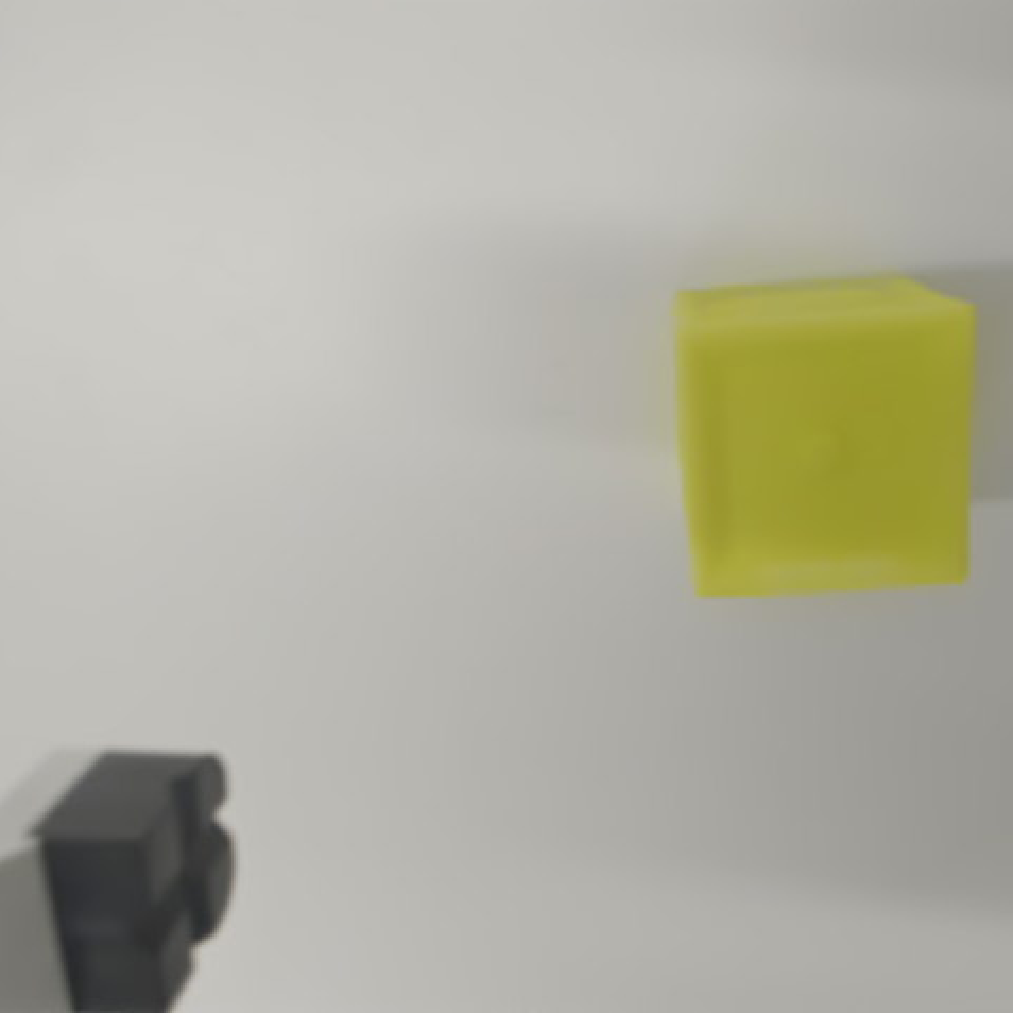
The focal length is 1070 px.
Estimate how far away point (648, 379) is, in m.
0.253
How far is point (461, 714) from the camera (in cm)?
27.9
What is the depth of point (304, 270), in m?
0.246
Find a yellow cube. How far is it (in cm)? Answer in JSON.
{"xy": [825, 391], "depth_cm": 20.3}
